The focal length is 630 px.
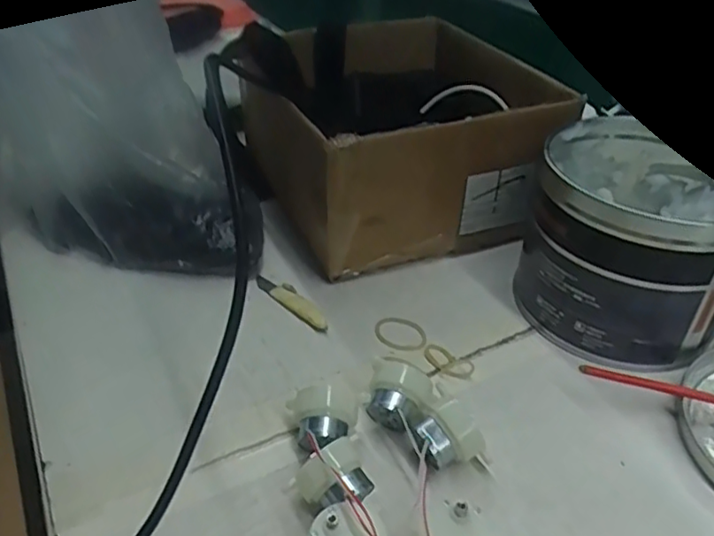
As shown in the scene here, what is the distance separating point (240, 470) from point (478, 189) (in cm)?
23.8

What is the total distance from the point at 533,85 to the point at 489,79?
4.9 centimetres

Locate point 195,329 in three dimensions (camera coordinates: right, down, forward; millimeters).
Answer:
(-99, 38, 388)

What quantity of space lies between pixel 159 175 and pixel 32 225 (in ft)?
0.414

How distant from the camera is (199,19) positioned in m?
0.795

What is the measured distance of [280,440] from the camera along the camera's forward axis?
0.322 m

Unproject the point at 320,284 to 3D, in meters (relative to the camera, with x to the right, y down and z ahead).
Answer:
(-0.025, 0.011, 0.427)

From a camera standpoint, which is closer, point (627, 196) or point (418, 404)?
point (418, 404)

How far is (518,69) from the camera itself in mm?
471

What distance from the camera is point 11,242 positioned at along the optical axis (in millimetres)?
471

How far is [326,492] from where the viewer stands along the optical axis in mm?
276

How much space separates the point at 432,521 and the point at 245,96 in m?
0.393

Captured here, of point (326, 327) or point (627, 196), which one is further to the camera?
point (627, 196)

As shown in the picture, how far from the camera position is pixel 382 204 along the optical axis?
408mm

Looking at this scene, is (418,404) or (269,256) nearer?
(418,404)

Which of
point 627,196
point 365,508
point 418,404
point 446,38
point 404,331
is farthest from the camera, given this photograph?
point 446,38

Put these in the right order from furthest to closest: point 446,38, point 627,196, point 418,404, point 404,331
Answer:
point 446,38
point 627,196
point 404,331
point 418,404

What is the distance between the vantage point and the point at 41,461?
30.7cm

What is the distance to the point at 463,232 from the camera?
1.461 ft

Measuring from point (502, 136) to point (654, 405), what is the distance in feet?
0.607

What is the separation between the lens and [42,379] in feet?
1.210

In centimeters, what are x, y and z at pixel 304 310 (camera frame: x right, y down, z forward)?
(-3.3, 2.7, 39.5)

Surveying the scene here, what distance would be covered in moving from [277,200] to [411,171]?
0.147m
